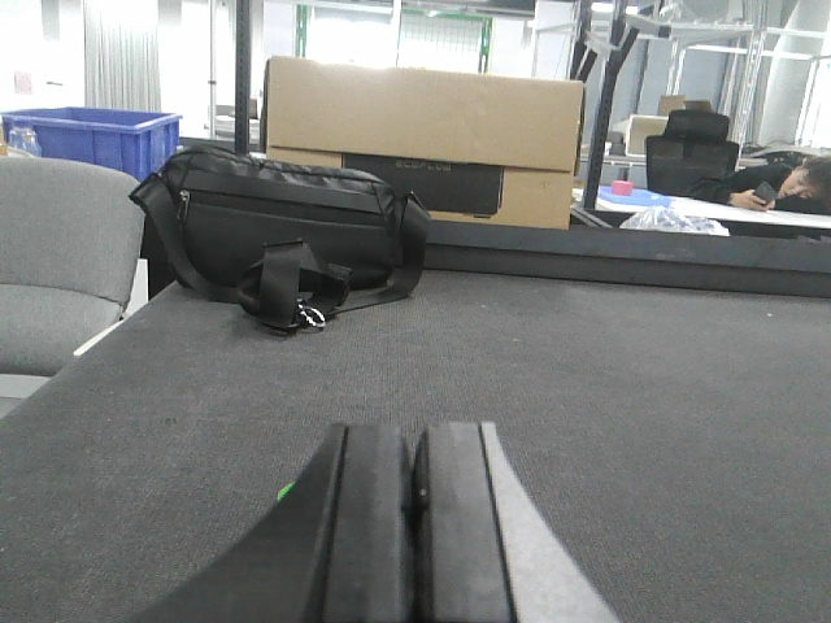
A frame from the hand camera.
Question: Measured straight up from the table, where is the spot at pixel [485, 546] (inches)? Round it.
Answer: Around 7 inches

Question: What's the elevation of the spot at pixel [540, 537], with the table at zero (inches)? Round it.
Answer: Around 7 inches

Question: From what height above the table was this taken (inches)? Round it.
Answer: Around 9 inches

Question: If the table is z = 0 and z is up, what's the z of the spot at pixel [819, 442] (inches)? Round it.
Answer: Around 0 inches

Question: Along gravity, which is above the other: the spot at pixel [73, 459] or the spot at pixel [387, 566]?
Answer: The spot at pixel [387, 566]

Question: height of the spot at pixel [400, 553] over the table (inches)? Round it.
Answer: Around 7 inches

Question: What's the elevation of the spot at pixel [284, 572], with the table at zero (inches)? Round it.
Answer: Around 7 inches

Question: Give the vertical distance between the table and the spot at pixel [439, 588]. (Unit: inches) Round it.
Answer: Around 7 inches

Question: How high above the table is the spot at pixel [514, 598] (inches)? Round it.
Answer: Around 7 inches

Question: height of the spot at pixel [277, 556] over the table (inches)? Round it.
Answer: Around 7 inches

